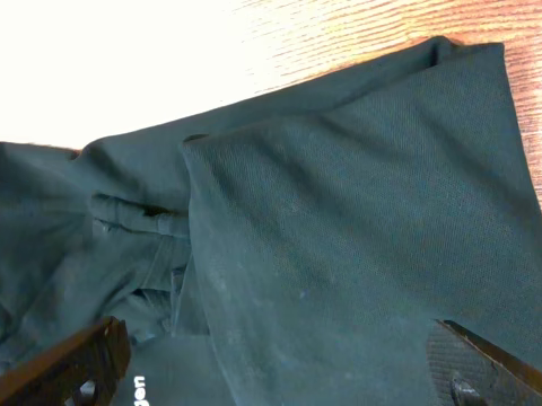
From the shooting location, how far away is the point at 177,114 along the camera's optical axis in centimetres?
23.1

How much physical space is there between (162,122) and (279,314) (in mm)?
140

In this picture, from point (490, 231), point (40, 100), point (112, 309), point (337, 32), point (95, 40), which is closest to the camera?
point (490, 231)

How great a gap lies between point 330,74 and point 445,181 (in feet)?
0.257

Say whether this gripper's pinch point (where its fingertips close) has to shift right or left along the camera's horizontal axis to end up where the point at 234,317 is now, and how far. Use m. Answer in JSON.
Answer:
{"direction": "left", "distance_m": 0.021}

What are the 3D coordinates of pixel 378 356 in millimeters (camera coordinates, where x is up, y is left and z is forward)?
(-74, -52, 175)

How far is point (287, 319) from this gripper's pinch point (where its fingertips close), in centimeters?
9.5

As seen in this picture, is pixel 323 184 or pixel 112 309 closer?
pixel 323 184

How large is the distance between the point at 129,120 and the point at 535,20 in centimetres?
23.0

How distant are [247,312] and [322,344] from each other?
0.042 metres

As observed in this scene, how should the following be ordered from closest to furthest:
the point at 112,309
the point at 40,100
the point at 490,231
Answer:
1. the point at 490,231
2. the point at 112,309
3. the point at 40,100

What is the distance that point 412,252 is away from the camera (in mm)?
160

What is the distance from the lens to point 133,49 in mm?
237

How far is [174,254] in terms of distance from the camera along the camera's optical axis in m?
0.214

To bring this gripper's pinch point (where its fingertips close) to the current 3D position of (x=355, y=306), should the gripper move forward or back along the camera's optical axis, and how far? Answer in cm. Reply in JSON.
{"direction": "forward", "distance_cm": 7.5}

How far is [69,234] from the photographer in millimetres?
256

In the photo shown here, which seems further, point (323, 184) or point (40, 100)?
point (40, 100)

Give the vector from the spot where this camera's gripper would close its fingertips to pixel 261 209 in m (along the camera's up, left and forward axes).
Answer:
(0.032, 0.006, 0.081)

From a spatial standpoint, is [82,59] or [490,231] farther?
[82,59]

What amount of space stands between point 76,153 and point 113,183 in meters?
0.040

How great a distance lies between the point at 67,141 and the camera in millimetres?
268

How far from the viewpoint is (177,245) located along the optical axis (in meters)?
0.214

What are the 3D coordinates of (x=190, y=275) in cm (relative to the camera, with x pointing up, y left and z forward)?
(-4.2, 4.6, 21.1)

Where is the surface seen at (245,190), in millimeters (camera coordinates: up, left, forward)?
(6, 12, 176)

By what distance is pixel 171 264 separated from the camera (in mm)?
214

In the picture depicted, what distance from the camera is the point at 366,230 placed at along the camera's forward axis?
16.5 centimetres

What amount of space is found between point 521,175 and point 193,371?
218 mm
